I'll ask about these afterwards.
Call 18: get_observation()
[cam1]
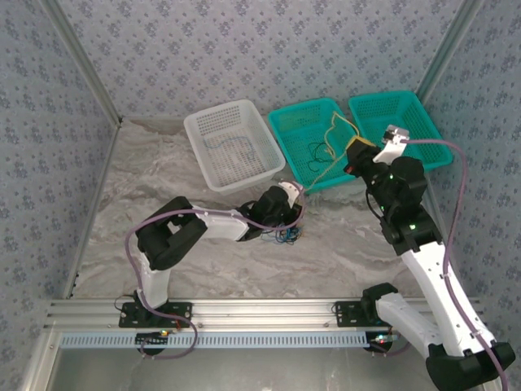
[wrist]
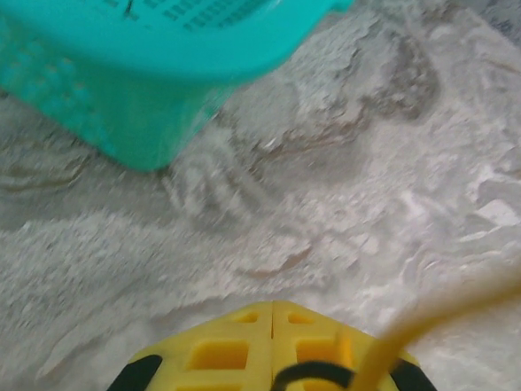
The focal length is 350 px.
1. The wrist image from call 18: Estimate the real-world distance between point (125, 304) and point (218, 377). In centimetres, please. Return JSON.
{"value_cm": 9.2}
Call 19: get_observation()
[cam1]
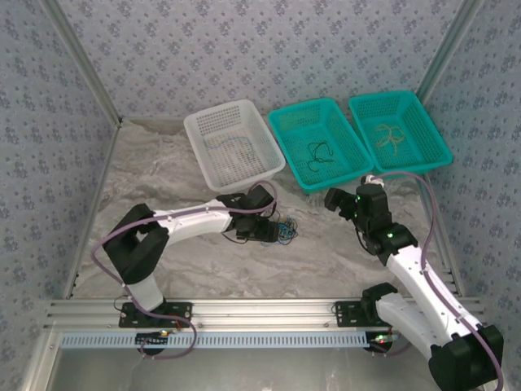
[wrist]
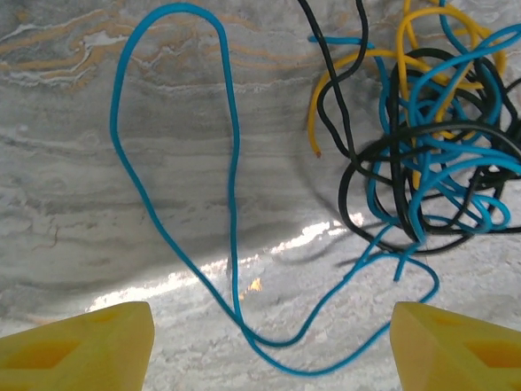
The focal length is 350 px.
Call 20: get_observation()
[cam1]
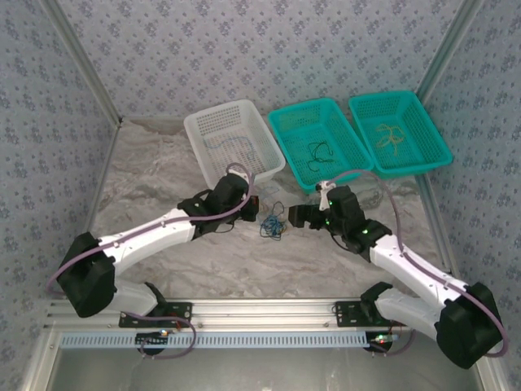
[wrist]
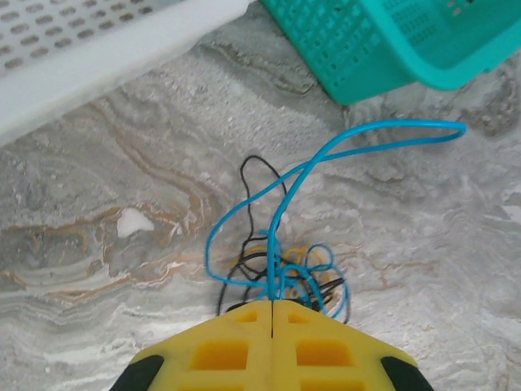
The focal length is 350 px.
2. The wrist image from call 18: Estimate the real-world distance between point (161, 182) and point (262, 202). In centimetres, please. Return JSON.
{"value_cm": 5.0}
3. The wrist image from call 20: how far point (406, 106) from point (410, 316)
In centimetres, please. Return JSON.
{"value_cm": 18.9}
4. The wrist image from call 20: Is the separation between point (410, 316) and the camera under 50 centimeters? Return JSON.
{"value": true}
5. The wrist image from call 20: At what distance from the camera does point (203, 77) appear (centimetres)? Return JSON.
{"value_cm": 26.1}
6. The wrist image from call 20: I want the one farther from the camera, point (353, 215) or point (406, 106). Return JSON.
{"value": "point (406, 106)"}
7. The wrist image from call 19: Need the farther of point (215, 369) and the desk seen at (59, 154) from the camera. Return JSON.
{"value": "point (215, 369)"}
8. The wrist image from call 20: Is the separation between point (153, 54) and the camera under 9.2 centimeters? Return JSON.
{"value": false}
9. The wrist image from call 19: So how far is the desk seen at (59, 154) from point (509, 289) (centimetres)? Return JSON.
{"value_cm": 19.3}
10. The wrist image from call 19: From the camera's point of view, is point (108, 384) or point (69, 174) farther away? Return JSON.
{"value": "point (69, 174)"}
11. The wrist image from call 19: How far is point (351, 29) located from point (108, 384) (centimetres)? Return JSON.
{"value_cm": 11.7}
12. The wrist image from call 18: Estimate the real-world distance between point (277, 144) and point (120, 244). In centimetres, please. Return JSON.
{"value_cm": 9.9}
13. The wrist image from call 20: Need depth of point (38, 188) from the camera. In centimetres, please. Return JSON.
{"value_cm": 20.6}
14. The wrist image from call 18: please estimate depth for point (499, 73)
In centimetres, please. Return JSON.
{"value_cm": 31.6}
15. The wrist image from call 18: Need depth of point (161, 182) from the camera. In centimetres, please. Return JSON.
{"value_cm": 16.7}
